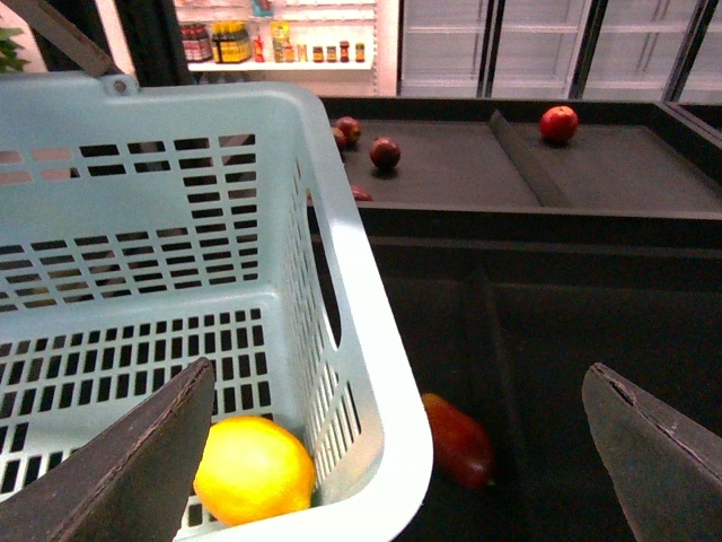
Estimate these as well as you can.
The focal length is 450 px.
For this image, determine the depth of the lemon @ (253, 469).

268 mm

does the camera sit more than 59 mm from the point at (207, 428)

yes

Check whether the distance from the camera to the point at (304, 495) exceeds 130 mm.

yes

Give me the difference in range between the point at (86, 359) and the point at (32, 176), the first being farther.

75 mm

